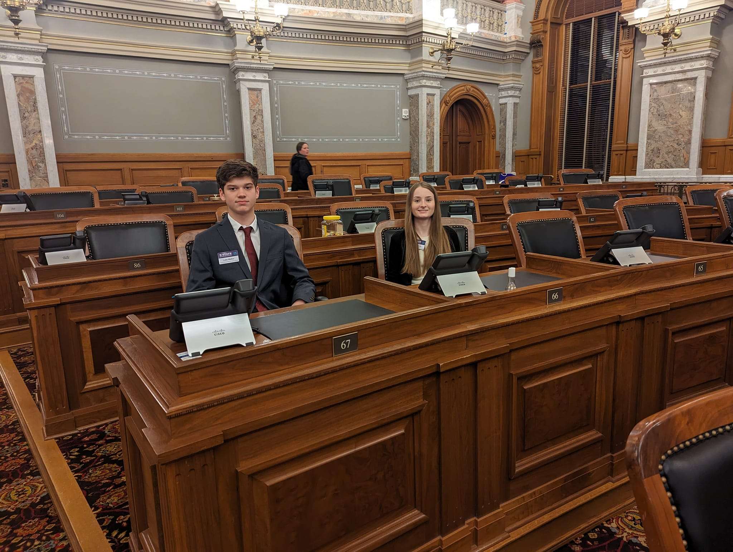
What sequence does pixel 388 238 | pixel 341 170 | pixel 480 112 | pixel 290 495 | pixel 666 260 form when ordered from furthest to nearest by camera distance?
pixel 480 112
pixel 341 170
pixel 388 238
pixel 666 260
pixel 290 495

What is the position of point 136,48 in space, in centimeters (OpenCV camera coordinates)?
(-332, -329, 722)

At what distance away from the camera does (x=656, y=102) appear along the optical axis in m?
8.17

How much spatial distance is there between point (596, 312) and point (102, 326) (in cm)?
213

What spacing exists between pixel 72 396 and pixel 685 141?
8891mm

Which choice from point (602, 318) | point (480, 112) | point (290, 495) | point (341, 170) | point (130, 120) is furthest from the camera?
point (480, 112)

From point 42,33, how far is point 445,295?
7.57 metres

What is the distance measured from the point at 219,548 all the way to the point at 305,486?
21 cm

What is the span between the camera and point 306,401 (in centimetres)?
111

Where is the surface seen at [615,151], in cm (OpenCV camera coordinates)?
(470, -236, 943)

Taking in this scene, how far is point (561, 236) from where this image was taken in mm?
2680

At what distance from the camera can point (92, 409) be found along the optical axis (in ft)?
7.87

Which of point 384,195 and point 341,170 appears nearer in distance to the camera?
point 384,195

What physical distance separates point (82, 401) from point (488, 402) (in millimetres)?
1959

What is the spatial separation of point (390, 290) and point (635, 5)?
9.69m

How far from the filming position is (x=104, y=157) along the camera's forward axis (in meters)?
7.25

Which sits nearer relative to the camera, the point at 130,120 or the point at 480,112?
the point at 130,120

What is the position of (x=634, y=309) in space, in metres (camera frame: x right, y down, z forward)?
(0.94, 0.12, 1.75)

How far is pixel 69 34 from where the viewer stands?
679 centimetres

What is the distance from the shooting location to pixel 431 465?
4.38 ft

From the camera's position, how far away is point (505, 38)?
10586 millimetres

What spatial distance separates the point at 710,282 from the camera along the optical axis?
199cm

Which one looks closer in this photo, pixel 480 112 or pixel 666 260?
pixel 666 260
